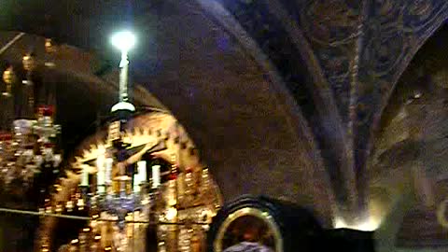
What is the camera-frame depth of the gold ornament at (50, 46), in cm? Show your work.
Opposite edges: (48, 38), (51, 52)
True span across the view ≈ 12.3 cm
Apparent span = √((51 − 48)² + (52 − 38)²) = 14 px
Focal length ≈ 800 px
Distance from the camera = focal length × true span / apparent span = 800 × 12.3 / 14 = 702.9 cm
